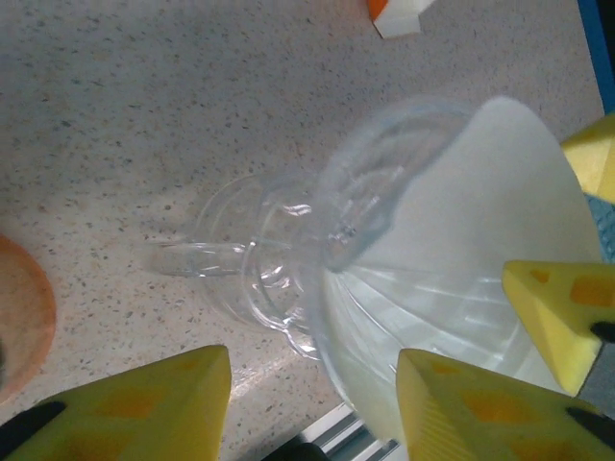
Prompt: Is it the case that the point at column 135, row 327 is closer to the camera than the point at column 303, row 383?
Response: yes

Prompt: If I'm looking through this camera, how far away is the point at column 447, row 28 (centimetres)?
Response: 35.7 centimeters

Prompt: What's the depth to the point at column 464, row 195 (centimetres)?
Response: 13.5 centimeters

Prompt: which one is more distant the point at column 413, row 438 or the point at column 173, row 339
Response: the point at column 173, row 339

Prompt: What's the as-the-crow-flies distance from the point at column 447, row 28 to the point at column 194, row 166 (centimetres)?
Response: 28.1 centimeters

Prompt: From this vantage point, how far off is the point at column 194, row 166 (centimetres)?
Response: 25.0 centimeters

